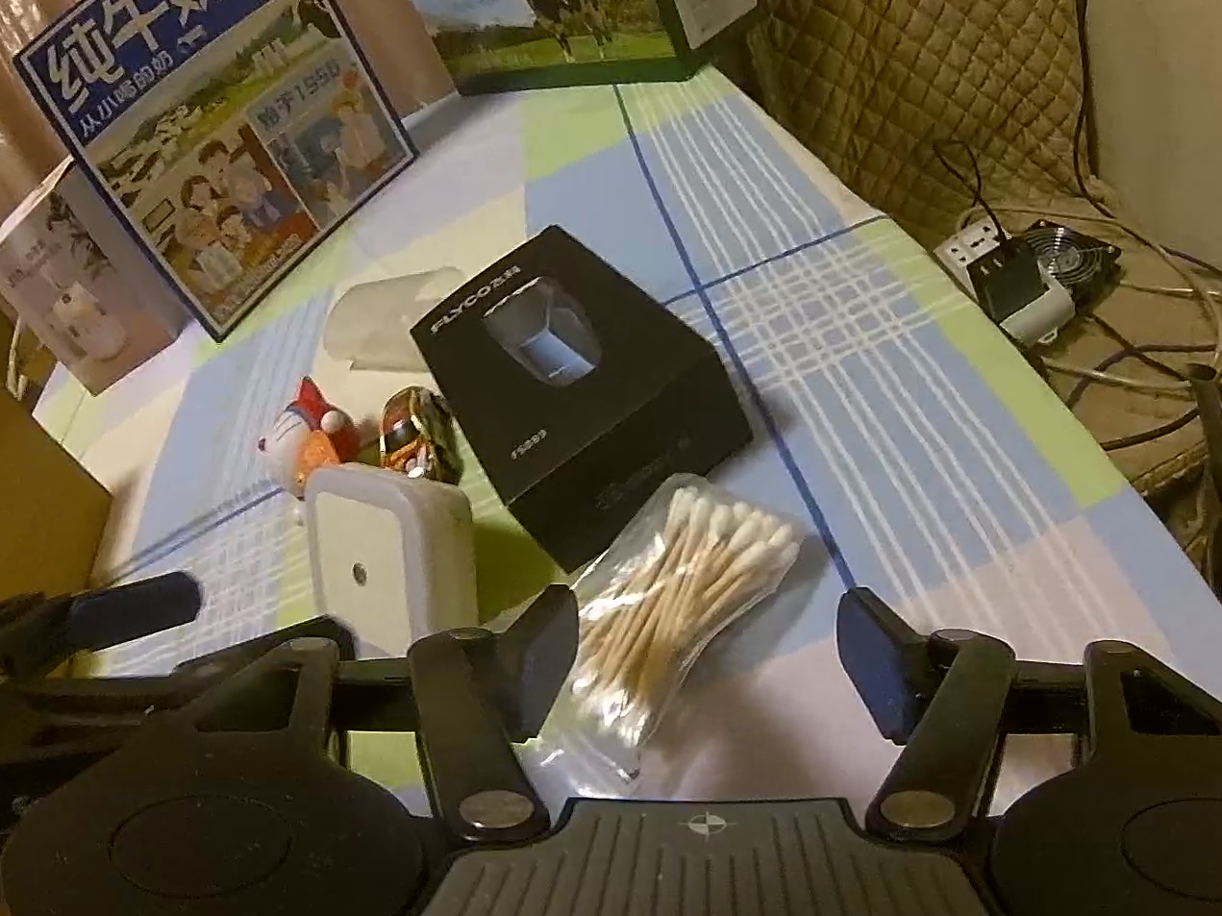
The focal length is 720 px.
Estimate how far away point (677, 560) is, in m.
0.200
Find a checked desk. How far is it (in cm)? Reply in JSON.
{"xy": [899, 380], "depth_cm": 24.7}
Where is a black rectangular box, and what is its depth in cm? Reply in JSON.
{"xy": [582, 391], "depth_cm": 22.3}
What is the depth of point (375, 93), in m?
0.475
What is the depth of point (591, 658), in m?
0.189
